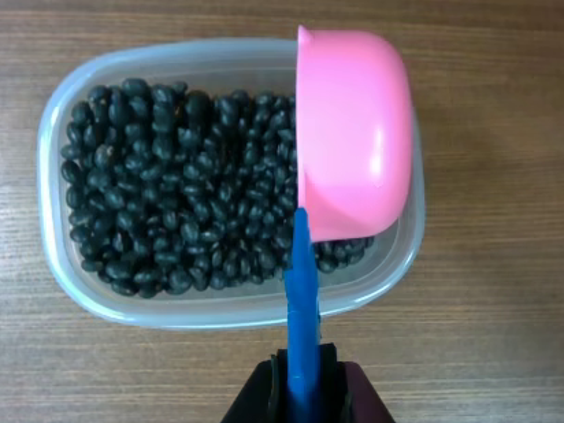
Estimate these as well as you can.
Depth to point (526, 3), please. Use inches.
10.8 inches
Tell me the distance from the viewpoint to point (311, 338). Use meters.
0.081 meters
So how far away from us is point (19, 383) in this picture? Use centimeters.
25.2 centimeters
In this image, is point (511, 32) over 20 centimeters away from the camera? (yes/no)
yes
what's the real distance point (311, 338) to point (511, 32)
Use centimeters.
27.4 centimeters
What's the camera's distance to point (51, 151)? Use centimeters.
18.6 centimeters
